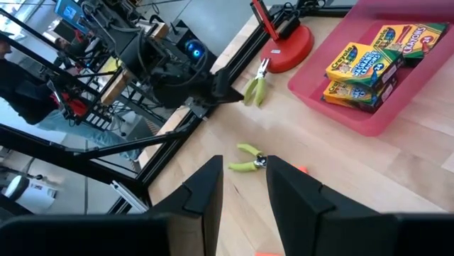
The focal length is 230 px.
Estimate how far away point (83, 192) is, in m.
3.345
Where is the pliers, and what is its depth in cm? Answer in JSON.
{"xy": [256, 84], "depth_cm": 62.5}
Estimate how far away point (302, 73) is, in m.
0.475
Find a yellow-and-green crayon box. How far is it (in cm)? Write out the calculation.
Position in the image: (364, 66)
Edge pixels: (337, 57), (393, 74)
Apparent size = √((393 − 337)² + (74 − 57)²) = 59 px
Real size ≈ 10.1 cm
Distance from the camera = focal length × real size / apparent size = 230 × 10.1 / 59 = 39.4 cm
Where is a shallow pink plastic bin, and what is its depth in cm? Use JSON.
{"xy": [374, 13], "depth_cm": 48.2}
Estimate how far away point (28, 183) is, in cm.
361.0
